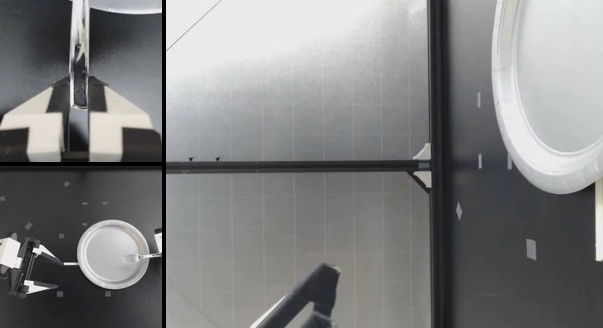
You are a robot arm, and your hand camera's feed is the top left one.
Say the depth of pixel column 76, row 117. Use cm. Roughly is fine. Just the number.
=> 19
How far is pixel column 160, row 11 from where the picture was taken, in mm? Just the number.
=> 163
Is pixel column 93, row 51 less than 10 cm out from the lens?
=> no
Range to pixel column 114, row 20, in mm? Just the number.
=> 164
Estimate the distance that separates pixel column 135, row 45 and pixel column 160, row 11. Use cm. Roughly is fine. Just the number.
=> 3
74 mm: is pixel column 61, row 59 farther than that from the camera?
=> yes
